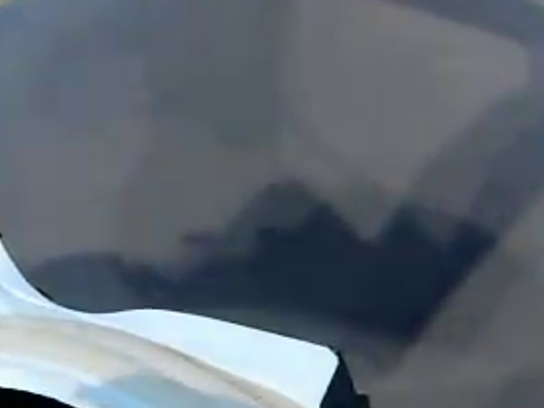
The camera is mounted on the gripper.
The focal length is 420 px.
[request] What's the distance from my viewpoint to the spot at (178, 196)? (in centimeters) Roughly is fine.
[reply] Roughly 37 cm
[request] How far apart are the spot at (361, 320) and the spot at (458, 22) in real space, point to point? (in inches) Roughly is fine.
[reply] Roughly 13 in
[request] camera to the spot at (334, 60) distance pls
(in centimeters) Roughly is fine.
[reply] Roughly 39 cm
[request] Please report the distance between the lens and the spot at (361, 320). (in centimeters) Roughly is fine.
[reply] Roughly 34 cm
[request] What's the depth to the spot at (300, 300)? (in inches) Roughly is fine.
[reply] Roughly 14 in
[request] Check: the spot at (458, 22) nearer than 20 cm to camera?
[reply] Nope
